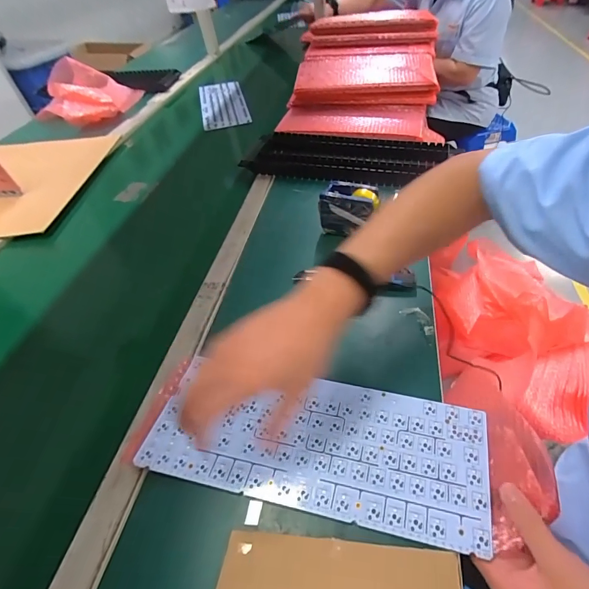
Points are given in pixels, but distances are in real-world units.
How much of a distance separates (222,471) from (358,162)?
0.55 metres

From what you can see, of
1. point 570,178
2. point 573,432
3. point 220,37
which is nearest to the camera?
point 570,178

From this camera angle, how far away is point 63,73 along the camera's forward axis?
43.83 inches

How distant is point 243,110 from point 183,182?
45.5 cm

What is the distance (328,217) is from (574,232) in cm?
38.2

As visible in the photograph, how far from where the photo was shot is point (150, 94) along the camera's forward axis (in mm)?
1150

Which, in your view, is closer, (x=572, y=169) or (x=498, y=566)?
(x=572, y=169)

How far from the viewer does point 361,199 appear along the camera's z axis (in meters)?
0.55

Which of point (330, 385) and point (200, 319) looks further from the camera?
point (200, 319)

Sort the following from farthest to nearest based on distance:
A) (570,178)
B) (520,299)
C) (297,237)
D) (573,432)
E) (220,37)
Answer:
(220,37) > (520,299) > (573,432) > (297,237) > (570,178)

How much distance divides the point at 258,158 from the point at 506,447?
653 mm

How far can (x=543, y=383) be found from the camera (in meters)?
1.05

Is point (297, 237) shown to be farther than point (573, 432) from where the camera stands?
No

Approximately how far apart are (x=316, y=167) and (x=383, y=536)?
593mm

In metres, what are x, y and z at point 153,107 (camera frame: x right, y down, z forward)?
(-0.408, -0.562, 1.106)

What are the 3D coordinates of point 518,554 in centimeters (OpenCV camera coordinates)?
(19.2, 21.5, 32.4)

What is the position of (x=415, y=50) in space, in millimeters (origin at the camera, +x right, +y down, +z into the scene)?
(323, -654, 877)

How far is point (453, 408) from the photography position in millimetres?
406

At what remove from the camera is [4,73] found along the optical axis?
2156 millimetres

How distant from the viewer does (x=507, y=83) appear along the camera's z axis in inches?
48.77

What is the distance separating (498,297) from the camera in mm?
1207

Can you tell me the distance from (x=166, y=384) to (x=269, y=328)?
0.624ft

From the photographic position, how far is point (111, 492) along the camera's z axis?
42.1 cm
